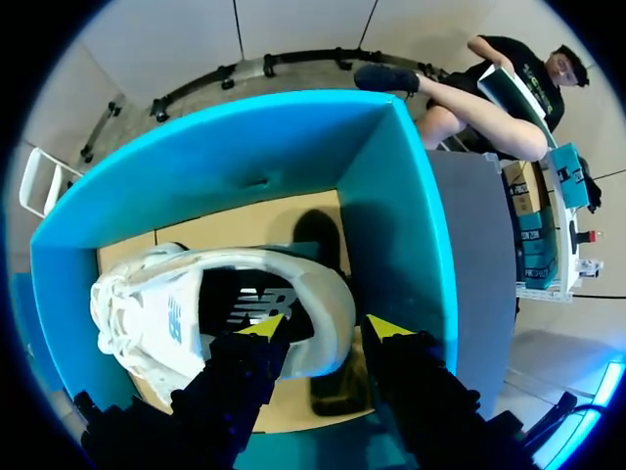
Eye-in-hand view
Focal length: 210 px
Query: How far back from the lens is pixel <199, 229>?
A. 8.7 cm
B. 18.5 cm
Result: B
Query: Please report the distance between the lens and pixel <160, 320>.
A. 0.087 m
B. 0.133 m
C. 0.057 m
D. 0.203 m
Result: A
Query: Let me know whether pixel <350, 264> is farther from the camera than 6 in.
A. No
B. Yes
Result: B
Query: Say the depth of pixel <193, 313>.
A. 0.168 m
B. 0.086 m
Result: B
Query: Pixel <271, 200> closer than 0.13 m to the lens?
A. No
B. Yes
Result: A
